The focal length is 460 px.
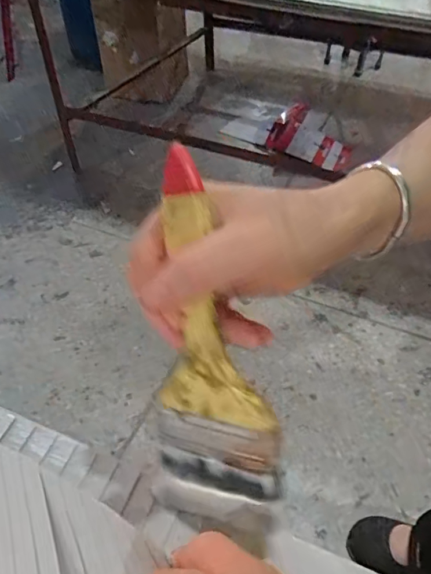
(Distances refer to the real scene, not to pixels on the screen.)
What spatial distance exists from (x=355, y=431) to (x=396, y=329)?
35.6cm

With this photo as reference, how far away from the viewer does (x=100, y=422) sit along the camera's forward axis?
3.625ft

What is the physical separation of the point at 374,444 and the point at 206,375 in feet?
3.26

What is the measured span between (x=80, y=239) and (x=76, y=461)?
1.41 m

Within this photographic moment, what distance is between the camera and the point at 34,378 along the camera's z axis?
1189 millimetres

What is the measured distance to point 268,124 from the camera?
6.794 feet

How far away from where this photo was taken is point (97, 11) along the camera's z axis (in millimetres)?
2017

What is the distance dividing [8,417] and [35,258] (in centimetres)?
133.0

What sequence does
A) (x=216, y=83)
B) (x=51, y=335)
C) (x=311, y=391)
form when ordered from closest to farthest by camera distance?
(x=311, y=391) → (x=51, y=335) → (x=216, y=83)

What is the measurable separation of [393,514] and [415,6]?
122.7 cm

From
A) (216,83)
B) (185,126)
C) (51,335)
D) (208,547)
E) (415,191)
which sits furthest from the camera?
(216,83)

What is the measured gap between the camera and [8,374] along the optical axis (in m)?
1.19

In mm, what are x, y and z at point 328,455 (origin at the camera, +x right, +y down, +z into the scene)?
(263, 392, 1062)

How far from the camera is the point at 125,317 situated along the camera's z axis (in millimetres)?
1363

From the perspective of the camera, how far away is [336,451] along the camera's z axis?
3.515 ft

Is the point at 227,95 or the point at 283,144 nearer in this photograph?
the point at 283,144

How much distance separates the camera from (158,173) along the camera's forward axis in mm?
1820

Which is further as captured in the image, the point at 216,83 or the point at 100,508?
the point at 216,83

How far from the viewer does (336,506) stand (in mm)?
979

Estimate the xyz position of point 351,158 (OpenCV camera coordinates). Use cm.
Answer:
(60.2, -56.9, 202.2)

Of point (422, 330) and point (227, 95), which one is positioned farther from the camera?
point (227, 95)

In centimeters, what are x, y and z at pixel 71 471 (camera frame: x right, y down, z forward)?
(-8.9, 11.4, 28.2)
